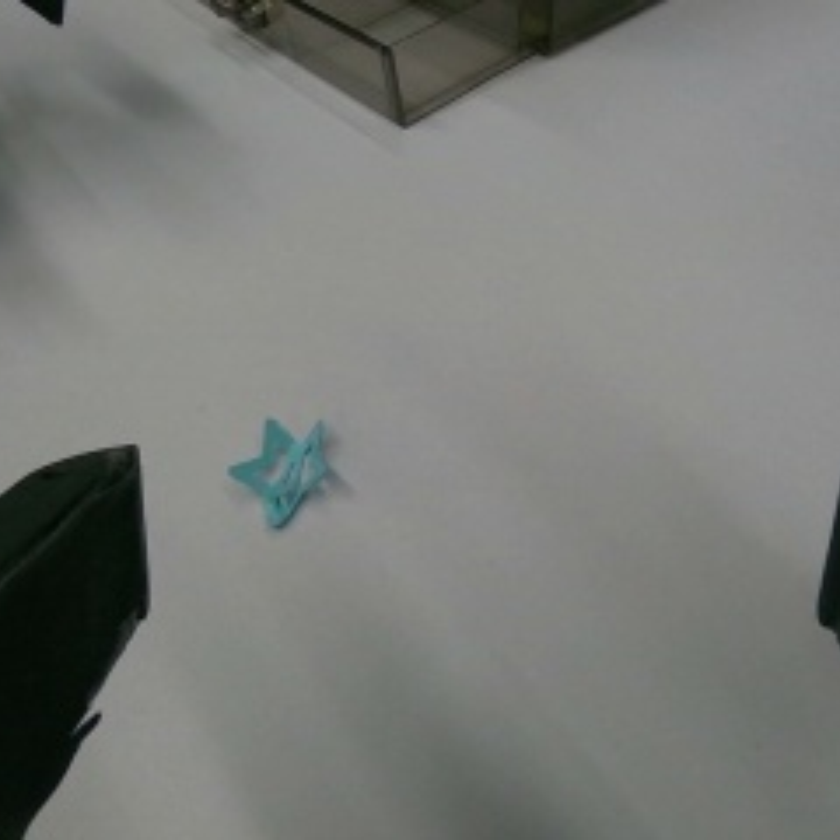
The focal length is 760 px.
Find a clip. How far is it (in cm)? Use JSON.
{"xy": [285, 467], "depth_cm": 19.4}
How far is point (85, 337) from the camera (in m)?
0.237
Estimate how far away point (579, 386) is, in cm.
20.1
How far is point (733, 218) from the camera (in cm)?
23.5
